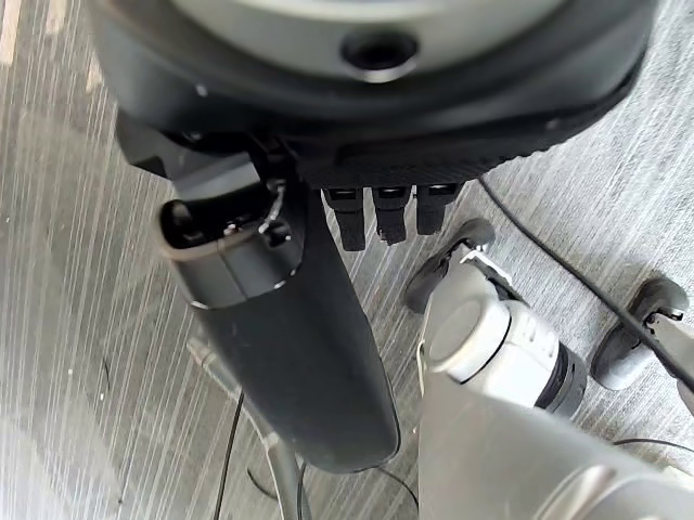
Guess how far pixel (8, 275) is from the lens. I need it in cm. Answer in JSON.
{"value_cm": 80.5}

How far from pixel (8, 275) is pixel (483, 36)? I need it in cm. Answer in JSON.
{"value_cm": 115.3}

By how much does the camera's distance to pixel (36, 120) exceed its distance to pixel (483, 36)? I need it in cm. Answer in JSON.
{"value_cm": 63.6}

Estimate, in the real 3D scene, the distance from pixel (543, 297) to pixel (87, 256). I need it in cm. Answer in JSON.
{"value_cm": 93.1}

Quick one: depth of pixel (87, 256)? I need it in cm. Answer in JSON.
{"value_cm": 73.2}

